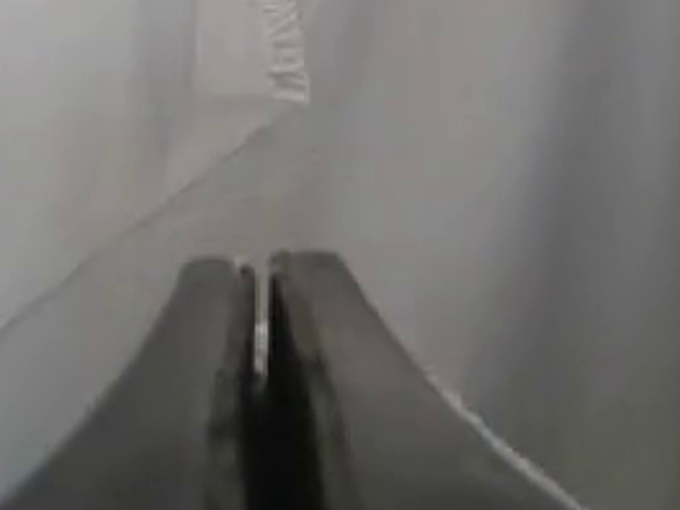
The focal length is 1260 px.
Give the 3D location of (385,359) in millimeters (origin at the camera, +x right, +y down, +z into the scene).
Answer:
(3, 8, 96)

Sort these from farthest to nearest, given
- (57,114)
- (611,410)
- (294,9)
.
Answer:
1. (611,410)
2. (294,9)
3. (57,114)

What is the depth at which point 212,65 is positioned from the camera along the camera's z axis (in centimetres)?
90.6

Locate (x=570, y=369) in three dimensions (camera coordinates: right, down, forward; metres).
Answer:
(0.207, 0.100, 1.196)

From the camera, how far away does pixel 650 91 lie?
1.16 metres

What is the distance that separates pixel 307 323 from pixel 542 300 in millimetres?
1069

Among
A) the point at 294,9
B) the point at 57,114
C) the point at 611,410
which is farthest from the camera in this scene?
the point at 611,410

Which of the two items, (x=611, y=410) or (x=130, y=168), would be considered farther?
(x=611, y=410)

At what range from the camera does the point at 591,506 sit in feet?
4.12

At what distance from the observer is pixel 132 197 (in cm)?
90.3

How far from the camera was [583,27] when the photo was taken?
43.02 inches

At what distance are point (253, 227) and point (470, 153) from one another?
209 millimetres

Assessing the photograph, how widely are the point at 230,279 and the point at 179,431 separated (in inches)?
1.11

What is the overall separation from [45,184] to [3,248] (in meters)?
0.05

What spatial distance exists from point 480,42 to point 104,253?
0.36 meters

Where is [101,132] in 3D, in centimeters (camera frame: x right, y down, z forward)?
(-16.6, -8.4, 87.1)

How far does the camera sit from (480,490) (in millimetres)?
79

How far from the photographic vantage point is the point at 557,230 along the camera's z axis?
1.14 meters

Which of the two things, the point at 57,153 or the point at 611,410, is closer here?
the point at 57,153

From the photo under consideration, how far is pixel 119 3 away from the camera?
0.85m

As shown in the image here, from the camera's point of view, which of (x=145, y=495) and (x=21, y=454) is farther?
(x=21, y=454)

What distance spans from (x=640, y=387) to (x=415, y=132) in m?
0.38

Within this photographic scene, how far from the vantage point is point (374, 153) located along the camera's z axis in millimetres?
1015
